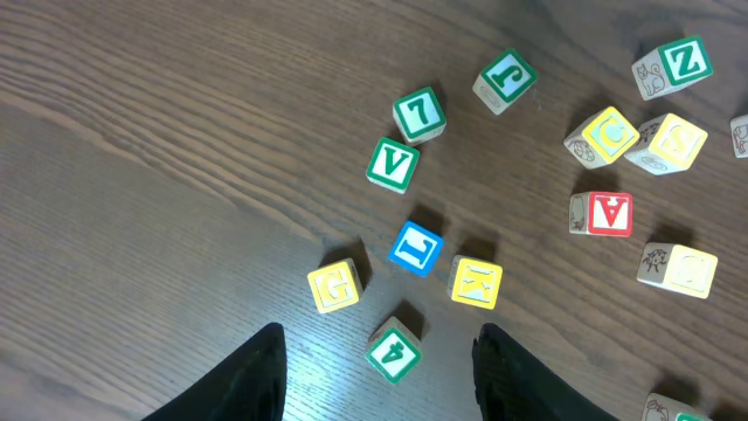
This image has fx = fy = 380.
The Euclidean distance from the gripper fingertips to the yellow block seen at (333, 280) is 17.3 cm.
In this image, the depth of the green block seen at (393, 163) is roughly 26.6 cm.
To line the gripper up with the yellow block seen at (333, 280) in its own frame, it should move 3.0 cm to the left and 8.8 cm down.
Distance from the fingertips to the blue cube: 16.9 cm.
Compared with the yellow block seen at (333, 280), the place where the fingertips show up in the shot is lower.
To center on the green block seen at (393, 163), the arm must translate right.
